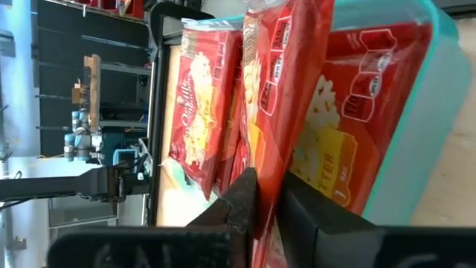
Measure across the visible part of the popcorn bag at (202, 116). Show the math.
True span ≈ 15.8 cm
Edge pixels: (196, 182), (213, 19)
Apparent span = √((213 - 196)² + (182 - 19)²) = 164 px
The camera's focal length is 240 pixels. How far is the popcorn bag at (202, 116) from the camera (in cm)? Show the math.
Depth = focal length × true span / apparent span = 240 × 15.8 / 164 = 23.1 cm
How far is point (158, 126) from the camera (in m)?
0.592
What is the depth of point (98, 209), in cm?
480.3
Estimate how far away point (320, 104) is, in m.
0.117
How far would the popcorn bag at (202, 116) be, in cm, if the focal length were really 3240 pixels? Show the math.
Depth = focal length × true span / apparent span = 3240 × 15.8 / 164 = 312.1 cm
